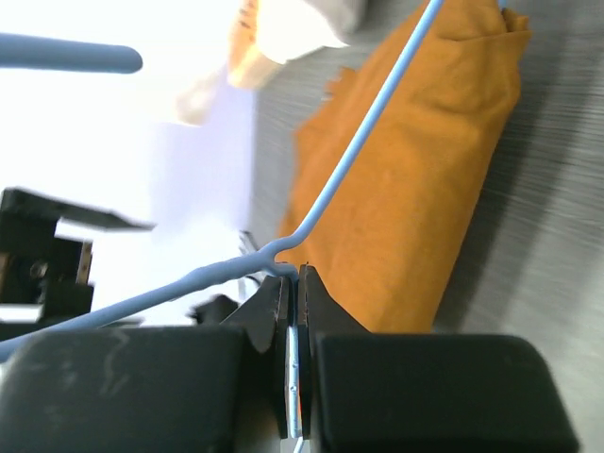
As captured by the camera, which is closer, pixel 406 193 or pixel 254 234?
pixel 406 193

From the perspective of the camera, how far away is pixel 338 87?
1.296 feet

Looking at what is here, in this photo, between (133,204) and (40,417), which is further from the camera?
(133,204)

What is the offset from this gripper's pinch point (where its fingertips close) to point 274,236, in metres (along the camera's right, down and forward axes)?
(-0.051, 0.001, 0.535)

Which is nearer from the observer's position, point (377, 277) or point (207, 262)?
point (377, 277)

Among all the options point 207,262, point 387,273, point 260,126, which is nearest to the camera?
point 387,273

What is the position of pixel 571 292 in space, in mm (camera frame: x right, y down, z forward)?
(148, 37, 202)

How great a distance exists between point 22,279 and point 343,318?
1.217ft

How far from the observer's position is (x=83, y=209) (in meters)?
0.360

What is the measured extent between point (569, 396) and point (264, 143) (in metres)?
0.605

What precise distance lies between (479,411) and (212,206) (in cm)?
86.6

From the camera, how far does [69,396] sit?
0.100 feet

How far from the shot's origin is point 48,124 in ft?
2.218

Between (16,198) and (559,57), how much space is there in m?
0.424

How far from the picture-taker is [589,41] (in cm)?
18.8

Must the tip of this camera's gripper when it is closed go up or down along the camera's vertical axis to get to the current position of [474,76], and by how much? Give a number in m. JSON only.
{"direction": "up", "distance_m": 0.098}

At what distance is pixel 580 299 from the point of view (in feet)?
0.650

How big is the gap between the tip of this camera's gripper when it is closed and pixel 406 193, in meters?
0.105

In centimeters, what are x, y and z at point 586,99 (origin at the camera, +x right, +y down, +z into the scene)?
(14.7, -6.6, 19.0)

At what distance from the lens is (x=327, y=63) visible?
1.490 feet

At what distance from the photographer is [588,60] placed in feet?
0.618

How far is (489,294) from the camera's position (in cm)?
25.2

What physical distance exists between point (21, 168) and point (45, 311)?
1.570 feet

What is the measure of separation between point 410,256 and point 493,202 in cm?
7.5

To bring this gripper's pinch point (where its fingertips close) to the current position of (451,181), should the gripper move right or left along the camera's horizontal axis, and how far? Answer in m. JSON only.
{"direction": "right", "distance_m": 0.087}

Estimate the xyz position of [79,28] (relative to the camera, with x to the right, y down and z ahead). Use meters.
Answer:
(-0.391, -0.345, 0.638)

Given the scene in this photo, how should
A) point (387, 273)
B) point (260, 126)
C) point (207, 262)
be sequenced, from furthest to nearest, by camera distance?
1. point (207, 262)
2. point (260, 126)
3. point (387, 273)
